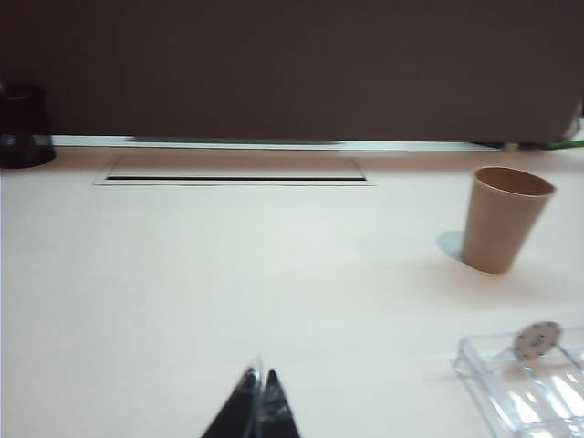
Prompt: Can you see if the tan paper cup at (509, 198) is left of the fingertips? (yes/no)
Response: No

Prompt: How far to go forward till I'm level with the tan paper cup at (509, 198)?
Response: The approach-axis offset between the TCP and the tan paper cup at (509, 198) is 10.8 in.

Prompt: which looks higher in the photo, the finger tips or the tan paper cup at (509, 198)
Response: In the photo, the tan paper cup at (509, 198) appears higher than the finger tips.

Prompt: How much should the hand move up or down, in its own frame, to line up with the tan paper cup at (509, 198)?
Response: In the tool frame, the vertical correction needed to align with the tan paper cup at (509, 198) is 3.4 in down.

